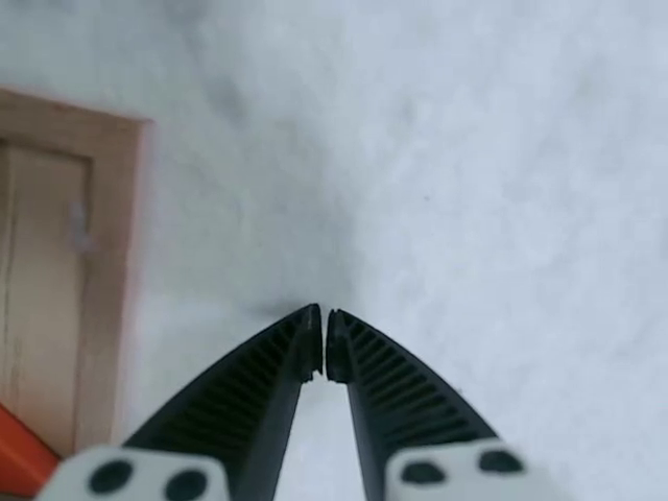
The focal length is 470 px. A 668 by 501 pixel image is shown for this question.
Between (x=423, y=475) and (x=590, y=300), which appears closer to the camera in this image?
(x=423, y=475)

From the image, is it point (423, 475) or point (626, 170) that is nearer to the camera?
point (423, 475)

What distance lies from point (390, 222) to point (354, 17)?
4.7cm

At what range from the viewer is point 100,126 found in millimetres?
109

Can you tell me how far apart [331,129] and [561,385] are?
9.6 cm

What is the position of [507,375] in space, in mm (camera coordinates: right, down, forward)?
(46, 35, 133)

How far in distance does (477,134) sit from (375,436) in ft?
0.23

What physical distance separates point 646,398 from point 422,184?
90 mm

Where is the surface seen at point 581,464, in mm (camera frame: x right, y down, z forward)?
(71, 64, 141)

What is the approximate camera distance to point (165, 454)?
7.7 centimetres

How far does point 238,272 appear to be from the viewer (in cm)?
12.2

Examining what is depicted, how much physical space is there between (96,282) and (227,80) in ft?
0.20

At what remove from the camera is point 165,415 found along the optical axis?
0.284 ft

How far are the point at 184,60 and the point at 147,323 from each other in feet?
0.22

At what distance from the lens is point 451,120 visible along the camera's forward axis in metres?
0.11

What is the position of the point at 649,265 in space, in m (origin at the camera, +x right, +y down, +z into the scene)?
(0.079, 0.004, 0.123)

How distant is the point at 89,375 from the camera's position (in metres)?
0.13

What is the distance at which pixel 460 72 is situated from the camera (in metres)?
0.11

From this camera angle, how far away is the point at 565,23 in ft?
0.34

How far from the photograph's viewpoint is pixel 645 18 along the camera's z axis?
0.339 ft

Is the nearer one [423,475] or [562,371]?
[423,475]
